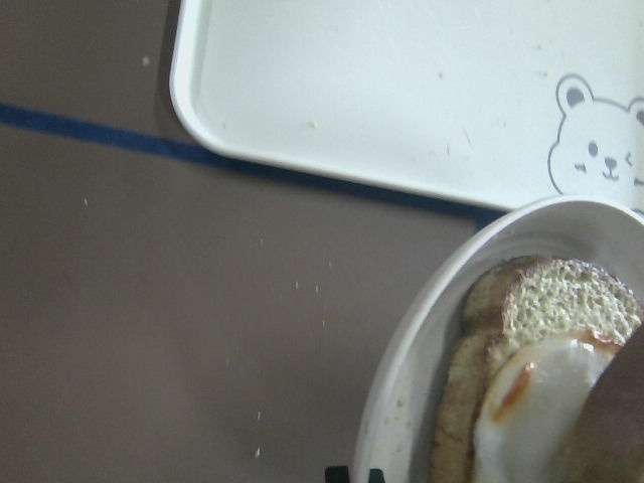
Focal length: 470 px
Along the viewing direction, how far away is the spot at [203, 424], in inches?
Roughly 9.5in.
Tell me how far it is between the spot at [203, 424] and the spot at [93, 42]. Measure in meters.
Somewhere around 0.204m.
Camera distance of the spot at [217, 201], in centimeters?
Maybe 25.2cm.
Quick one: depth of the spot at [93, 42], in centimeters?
Roughly 24.0cm.
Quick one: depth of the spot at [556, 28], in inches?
13.1in, roughly.
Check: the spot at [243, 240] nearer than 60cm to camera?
yes
